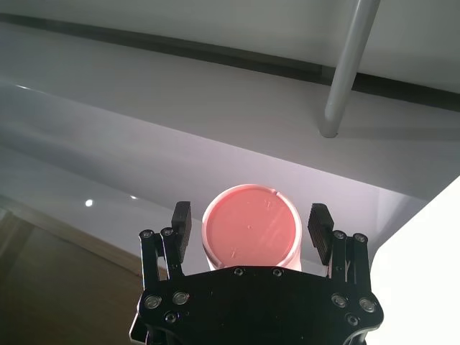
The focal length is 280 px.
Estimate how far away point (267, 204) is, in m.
0.156
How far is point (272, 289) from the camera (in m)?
0.108
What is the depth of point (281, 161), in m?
0.724
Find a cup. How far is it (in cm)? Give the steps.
Location: (249, 231)
Endpoints: (202, 226), (302, 227)
Span in the image = √((302 - 202)² + (227 - 226)²) = 100 px
Physical span ≈ 5.3 cm
Distance from the camera = focal length · physical span / span in the image = 280 · 5.3 / 100 = 14.8 cm
